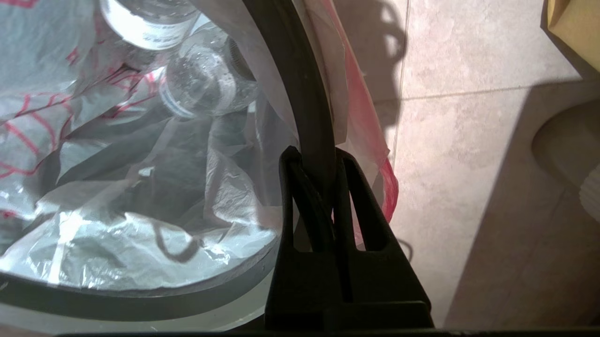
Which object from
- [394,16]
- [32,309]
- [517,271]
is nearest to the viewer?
[32,309]

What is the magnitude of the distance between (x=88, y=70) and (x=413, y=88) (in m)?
0.361

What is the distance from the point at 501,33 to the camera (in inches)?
14.12

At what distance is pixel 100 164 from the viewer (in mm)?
223

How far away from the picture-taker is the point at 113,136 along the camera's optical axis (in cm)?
23.7

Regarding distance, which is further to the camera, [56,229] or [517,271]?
[517,271]

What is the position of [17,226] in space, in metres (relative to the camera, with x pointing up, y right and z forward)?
(-0.036, -0.182, 0.194)

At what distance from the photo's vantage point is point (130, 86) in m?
0.260

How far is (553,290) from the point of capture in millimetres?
692

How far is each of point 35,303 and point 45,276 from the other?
0.016m

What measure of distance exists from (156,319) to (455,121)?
1.421 ft

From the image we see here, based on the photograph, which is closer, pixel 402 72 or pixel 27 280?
pixel 27 280

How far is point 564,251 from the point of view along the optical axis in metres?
0.613

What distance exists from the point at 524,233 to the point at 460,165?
0.805ft

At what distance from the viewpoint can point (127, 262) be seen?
198mm

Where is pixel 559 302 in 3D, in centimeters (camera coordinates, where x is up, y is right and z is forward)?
(-32.0, 63.5, 72.1)

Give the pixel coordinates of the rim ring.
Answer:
(290, 69)

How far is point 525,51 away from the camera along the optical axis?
372mm
